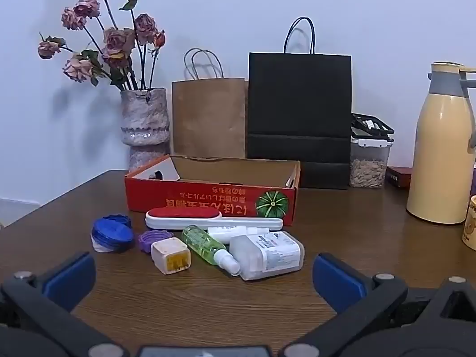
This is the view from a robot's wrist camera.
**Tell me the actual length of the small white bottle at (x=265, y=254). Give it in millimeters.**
The span of the small white bottle at (x=265, y=254) along its longest direction is 92 millimeters.

